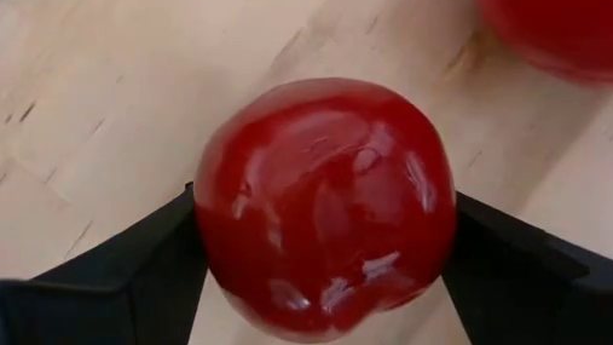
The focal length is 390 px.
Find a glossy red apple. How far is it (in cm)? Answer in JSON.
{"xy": [327, 212], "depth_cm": 7.3}
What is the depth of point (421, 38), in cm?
13.3
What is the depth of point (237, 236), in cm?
7.5
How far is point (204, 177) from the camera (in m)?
0.08
